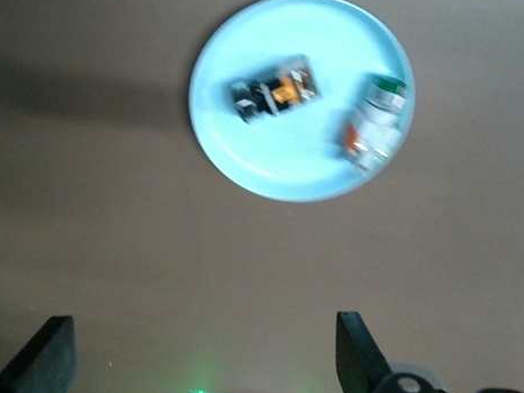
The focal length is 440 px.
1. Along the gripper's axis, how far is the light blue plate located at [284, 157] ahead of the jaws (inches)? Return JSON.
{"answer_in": 10.0}
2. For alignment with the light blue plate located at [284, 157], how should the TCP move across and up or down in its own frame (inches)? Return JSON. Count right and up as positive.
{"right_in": 2.2, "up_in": 1.5}
